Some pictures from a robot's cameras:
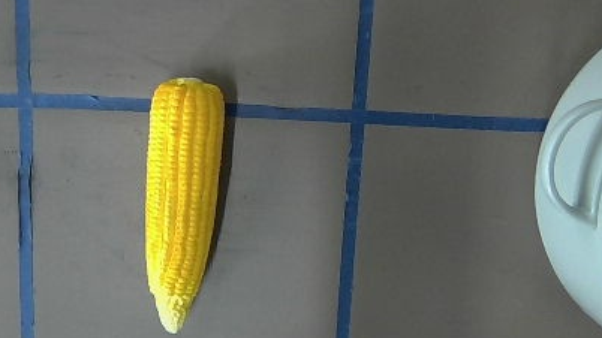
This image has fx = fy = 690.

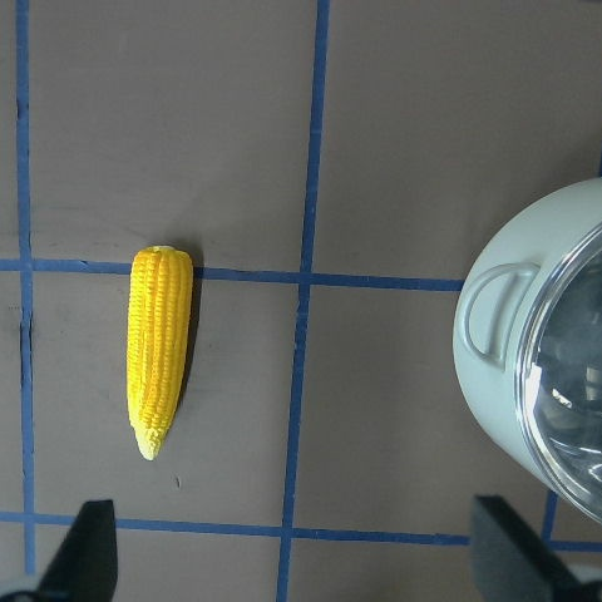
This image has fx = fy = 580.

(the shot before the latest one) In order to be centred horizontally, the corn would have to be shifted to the right.
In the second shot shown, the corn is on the left.
